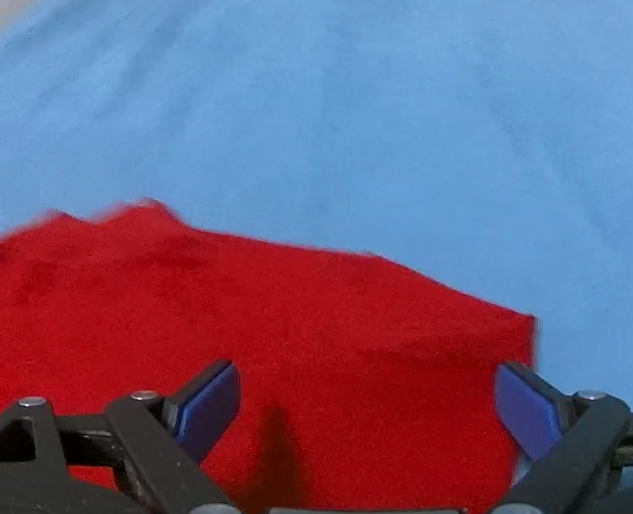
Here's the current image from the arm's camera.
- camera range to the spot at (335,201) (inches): 9.6
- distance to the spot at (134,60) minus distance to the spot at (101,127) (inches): 3.6
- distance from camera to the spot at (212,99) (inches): 13.9
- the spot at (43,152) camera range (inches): 14.5
